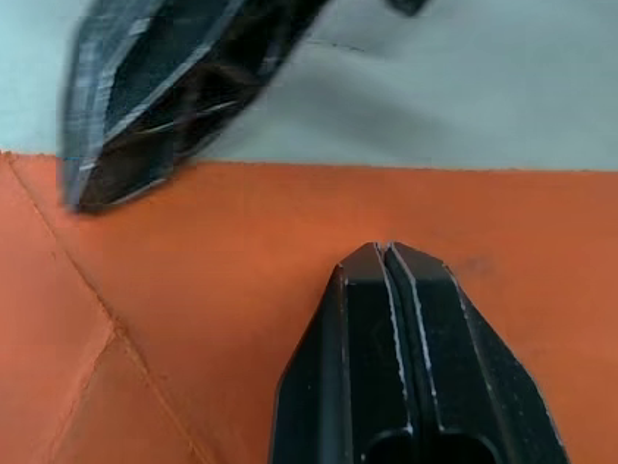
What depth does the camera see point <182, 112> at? 98 mm
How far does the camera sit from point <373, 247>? 90 mm
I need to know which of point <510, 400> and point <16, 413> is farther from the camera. point <16, 413>
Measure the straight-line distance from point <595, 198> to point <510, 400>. 64 mm
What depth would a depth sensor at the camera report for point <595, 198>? 110 mm
